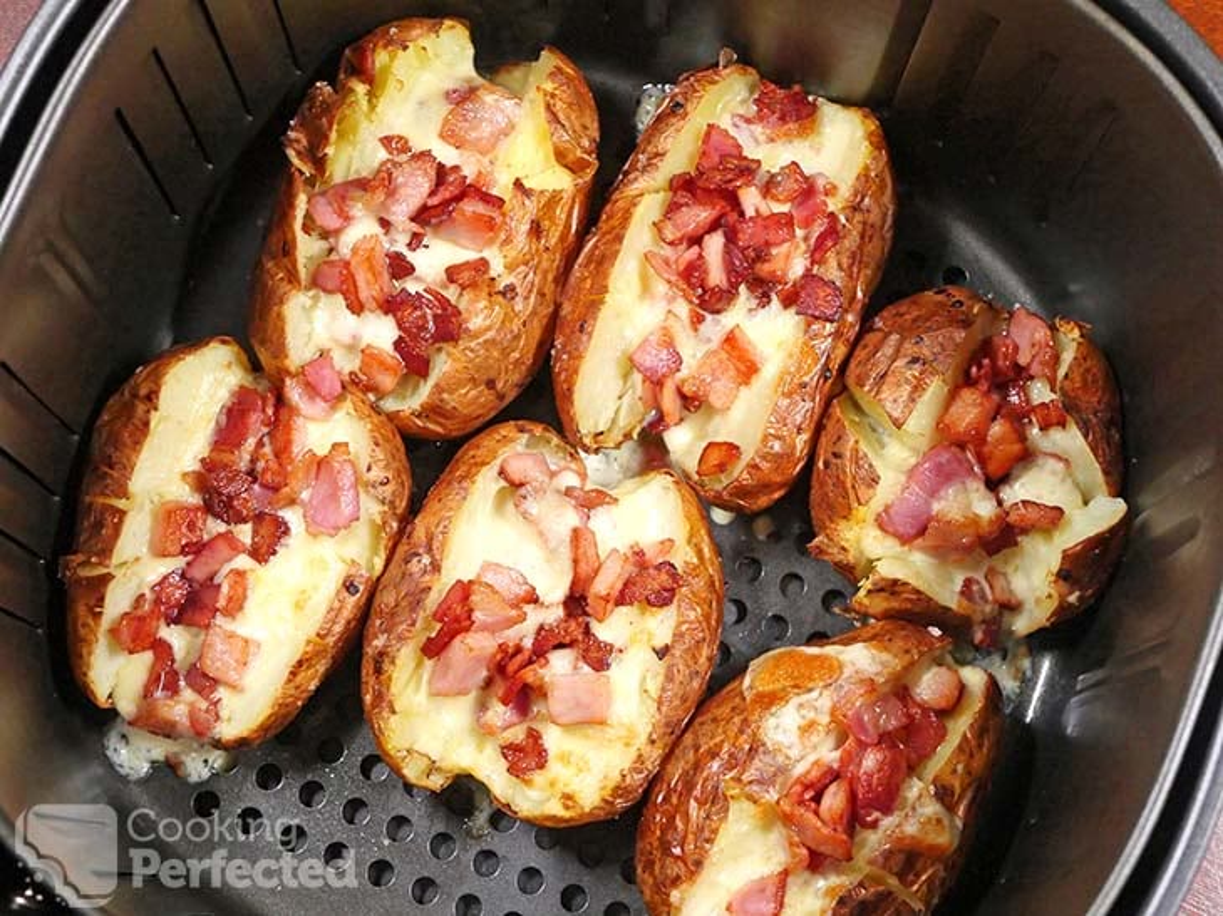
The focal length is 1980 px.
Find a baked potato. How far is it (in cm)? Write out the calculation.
Position in the image: (724, 283)
Edge pixels: (670, 458), (794, 89)
Size in pixels = √((794 − 670)² + (458 − 89)²) = 389 px
True size ≈ 9.2 cm
Depth = focal length × true size / size in pixels = 1980 × 9.2 / 389 = 46.8 cm
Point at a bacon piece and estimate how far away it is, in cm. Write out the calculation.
Position in the image: (923, 491)
Edge pixels: (888, 533), (959, 449)
Size in pixels = √((959 − 888)² + (533 − 449)²) = 110 px
True size ≈ 2.5 cm
Depth = focal length × true size / size in pixels = 1980 × 2.5 / 110 = 45.0 cm
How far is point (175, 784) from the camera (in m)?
0.47
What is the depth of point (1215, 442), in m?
0.43
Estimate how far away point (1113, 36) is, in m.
0.43
